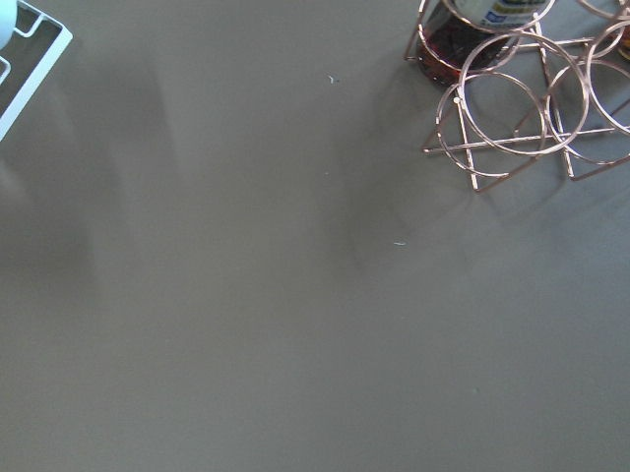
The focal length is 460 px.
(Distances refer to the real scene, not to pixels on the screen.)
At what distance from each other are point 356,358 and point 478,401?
11.0 centimetres

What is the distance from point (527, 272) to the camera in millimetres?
403

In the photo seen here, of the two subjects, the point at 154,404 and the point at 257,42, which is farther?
the point at 257,42

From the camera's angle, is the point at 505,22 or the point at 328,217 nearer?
the point at 505,22

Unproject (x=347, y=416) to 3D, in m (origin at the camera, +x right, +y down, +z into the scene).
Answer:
(0.027, 0.150, 0.386)

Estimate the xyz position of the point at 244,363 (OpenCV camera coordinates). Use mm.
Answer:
(-60, 106, 389)

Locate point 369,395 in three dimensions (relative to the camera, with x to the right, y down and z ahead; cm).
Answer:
(4.6, 13.3, 38.8)

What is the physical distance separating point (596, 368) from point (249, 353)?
30.0 centimetres

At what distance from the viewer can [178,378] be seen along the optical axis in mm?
387

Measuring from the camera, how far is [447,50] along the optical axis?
0.363 meters

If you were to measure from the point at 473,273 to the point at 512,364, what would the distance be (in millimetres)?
84

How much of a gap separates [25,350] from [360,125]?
1.147 feet

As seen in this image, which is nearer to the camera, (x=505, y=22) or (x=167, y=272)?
(x=505, y=22)

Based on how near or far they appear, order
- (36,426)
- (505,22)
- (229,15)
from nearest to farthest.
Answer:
(505,22)
(36,426)
(229,15)

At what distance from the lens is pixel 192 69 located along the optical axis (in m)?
0.417

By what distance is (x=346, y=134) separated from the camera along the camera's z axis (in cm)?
41.3

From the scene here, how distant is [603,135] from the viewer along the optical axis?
420 mm

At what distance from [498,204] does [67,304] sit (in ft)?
1.268

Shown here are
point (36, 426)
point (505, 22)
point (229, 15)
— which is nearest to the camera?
point (505, 22)

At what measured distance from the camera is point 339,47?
42.2cm

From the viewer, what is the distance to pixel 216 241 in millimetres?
400

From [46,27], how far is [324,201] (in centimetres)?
30.0

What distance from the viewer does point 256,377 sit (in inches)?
15.28
